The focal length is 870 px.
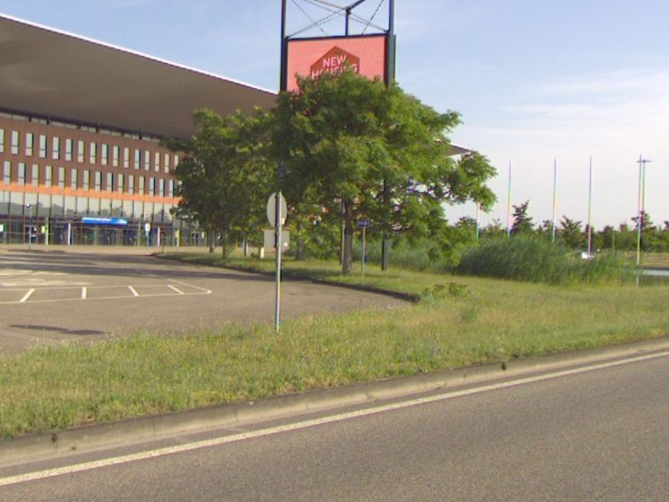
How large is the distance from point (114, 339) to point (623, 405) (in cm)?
654

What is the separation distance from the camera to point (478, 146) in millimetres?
39486

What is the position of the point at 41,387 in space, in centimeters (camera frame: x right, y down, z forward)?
(-292, 133, 835)

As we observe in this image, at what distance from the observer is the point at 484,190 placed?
40.3 metres

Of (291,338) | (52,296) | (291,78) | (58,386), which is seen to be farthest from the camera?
(291,78)

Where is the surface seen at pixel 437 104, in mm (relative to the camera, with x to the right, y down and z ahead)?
(4478, -6434, 41589)

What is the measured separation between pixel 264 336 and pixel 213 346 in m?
2.19

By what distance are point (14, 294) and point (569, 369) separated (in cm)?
1446

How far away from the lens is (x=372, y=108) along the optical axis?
36.6m

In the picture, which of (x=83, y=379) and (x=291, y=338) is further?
(x=291, y=338)

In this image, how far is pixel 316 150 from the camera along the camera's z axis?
37.1 m

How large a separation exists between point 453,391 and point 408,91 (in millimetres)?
32343

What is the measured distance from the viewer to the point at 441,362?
10.9m

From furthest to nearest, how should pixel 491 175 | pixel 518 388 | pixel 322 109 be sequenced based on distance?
pixel 491 175, pixel 322 109, pixel 518 388

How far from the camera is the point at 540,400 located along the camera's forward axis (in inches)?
369

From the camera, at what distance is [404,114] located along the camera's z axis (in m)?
37.0

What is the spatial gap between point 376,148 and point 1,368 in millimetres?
28510

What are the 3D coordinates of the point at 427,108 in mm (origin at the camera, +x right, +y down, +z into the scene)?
(3797, -5970, 39292)

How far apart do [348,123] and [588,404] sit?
32.1 m

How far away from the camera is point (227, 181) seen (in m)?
63.6

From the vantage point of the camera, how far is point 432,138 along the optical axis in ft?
127

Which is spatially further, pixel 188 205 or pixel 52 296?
pixel 188 205

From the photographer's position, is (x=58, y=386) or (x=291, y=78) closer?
(x=58, y=386)
